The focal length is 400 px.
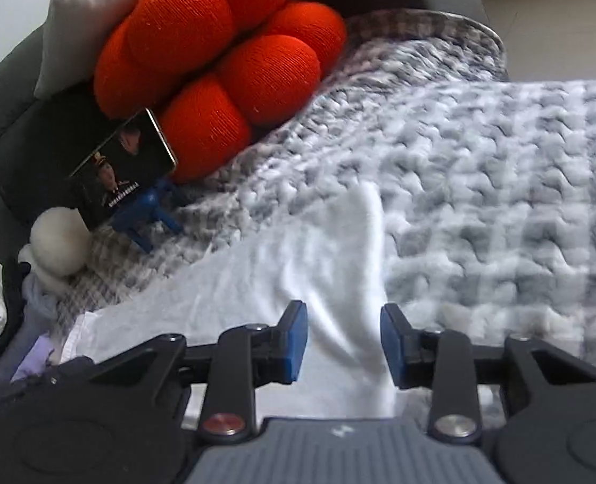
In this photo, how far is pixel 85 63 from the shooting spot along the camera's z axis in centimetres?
49.8

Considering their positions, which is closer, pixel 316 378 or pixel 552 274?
pixel 552 274

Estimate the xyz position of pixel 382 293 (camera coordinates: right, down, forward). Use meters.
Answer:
(0.042, 0.026, 0.193)

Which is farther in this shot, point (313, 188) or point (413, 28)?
point (413, 28)

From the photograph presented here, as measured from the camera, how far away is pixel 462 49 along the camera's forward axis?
428 mm

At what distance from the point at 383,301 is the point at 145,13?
37.5cm

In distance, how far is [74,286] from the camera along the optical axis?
550mm

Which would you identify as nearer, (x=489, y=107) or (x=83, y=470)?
(x=83, y=470)

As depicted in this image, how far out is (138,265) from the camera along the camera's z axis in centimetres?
43.4

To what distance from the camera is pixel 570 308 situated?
135 mm

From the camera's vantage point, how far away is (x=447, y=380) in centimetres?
7.0

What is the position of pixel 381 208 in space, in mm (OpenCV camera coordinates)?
(48, -19, 222)

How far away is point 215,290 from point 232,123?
8.56 inches

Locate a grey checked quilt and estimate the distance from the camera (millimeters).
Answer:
(577, 203), 160 millimeters

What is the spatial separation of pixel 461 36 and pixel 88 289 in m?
0.611

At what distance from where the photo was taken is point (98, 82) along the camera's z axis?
1.387 ft

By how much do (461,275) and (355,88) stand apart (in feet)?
0.916

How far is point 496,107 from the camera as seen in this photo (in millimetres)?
247
